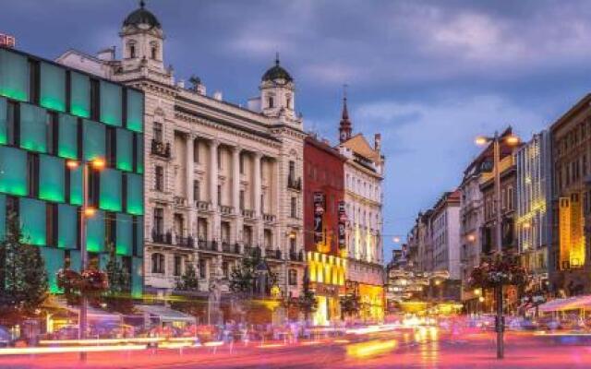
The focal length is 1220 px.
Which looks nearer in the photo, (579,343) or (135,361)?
(135,361)

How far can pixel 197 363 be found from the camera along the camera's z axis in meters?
44.9

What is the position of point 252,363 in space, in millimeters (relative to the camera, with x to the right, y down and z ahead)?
(-1566, 6515, 44469)

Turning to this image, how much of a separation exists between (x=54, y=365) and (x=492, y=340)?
33.8 metres

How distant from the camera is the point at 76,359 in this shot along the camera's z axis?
50.2m

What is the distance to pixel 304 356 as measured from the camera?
50594mm

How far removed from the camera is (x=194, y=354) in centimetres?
5450

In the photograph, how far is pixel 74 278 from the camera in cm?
4834

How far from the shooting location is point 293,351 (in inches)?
2249

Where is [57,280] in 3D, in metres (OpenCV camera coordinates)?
(-9.66, 3.92, 49.53)

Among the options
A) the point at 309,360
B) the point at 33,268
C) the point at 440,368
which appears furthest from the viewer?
the point at 33,268

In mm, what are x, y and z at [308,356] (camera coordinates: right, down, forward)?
(555, 7135, 50531)

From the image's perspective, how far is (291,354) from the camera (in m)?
53.3

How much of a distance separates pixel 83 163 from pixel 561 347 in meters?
23.7

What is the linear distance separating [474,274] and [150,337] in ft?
91.8

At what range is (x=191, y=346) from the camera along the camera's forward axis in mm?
65312

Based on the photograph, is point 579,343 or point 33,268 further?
point 33,268

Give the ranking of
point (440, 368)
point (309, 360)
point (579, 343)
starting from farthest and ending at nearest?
point (579, 343)
point (309, 360)
point (440, 368)

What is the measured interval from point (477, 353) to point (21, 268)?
3699 cm

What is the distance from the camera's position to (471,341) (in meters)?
68.9

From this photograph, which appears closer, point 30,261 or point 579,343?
point 579,343

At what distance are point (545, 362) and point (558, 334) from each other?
117 ft

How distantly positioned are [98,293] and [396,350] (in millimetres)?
14670
